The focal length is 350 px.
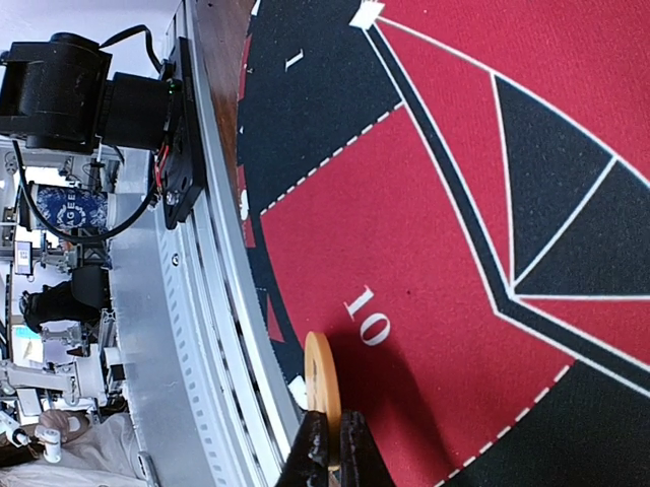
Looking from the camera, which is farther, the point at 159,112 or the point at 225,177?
the point at 159,112

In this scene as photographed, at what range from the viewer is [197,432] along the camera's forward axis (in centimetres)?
23.2

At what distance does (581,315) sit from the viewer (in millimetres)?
63

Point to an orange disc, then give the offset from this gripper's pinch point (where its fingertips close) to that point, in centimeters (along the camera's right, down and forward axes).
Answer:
[323,386], offset (-0.3, -1.3, 0.2)

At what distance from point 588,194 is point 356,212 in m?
0.07

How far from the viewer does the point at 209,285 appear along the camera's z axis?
0.686ft

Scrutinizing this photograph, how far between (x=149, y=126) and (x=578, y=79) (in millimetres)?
274

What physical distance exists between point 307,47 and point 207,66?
5.55 inches

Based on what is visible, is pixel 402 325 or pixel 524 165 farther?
pixel 402 325

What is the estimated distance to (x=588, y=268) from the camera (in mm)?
62

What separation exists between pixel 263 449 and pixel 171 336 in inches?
5.88

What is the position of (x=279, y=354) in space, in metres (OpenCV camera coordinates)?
(-0.022, 0.051, 0.147)

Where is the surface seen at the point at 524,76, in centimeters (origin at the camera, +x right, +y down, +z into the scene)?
(5.0, -4.2, 7.2)

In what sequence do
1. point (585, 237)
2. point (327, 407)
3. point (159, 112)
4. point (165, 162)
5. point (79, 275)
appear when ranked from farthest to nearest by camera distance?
point (79, 275) → point (165, 162) → point (159, 112) → point (327, 407) → point (585, 237)

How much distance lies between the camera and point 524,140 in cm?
7.4

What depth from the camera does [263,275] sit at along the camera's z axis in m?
0.16

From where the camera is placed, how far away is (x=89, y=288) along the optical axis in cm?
208.1

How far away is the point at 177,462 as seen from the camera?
0.958 feet
